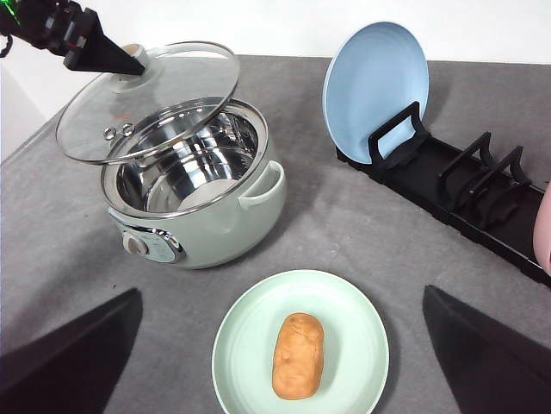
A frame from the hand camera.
the surface at x=498, y=209 depth from viewpoint - 51.1 centimetres
closer to camera (the potato at x=299, y=355 vs the steel bowl at x=185, y=168) - the potato
more distant: the green plate at x=362, y=346 or the blue plate at x=376, y=82 - the blue plate
which nearer the surface at x=46, y=242 or the surface at x=343, y=344 - the surface at x=343, y=344
